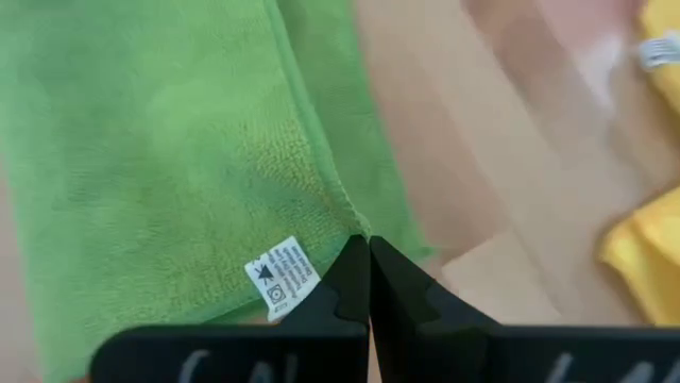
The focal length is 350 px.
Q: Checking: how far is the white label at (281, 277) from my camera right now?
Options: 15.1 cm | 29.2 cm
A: 15.1 cm
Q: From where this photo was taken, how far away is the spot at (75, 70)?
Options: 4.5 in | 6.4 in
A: 6.4 in
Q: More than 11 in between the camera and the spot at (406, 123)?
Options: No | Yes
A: No
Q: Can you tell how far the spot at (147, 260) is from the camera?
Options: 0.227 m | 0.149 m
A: 0.149 m
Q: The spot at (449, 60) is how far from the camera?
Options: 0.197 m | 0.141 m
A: 0.197 m
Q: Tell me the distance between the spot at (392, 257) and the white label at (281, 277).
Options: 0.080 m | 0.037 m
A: 0.080 m
